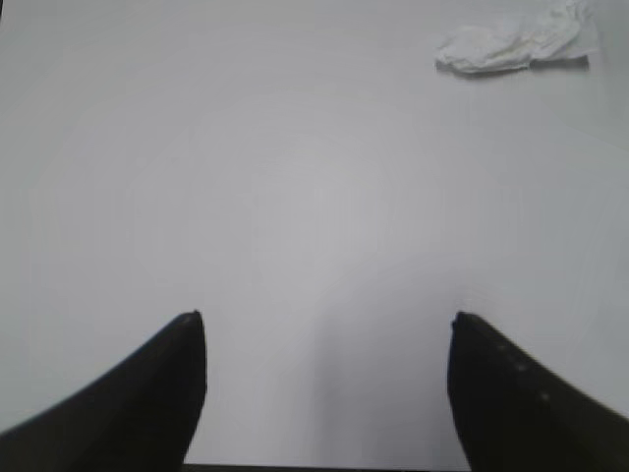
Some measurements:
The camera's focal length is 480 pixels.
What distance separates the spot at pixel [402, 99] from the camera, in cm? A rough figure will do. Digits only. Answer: 35
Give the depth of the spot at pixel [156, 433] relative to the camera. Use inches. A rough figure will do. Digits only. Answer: 4
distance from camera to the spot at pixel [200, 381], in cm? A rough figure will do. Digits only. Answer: 12
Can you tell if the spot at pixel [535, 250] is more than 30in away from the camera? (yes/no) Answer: No
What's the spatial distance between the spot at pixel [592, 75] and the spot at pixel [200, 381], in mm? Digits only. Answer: 338
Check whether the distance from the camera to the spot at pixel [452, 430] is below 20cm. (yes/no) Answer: No
